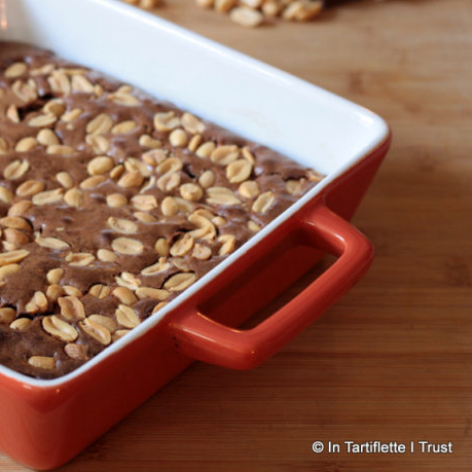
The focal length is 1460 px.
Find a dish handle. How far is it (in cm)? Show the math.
Location: (288, 316)
Endpoints: (195, 359), (364, 238)
Size in the image = sqrt((364 - 195)^2 + (359 - 238)^2) = 208 px
Real size: about 7.8 cm
Depth = focal length * real size / size in the image = 1460 * 7.8 / 208 = 54.8 cm
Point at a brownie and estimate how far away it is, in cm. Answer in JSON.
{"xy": [25, 207], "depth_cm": 64.0}
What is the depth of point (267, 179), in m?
0.648
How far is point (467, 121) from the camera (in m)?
0.736
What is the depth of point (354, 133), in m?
0.635
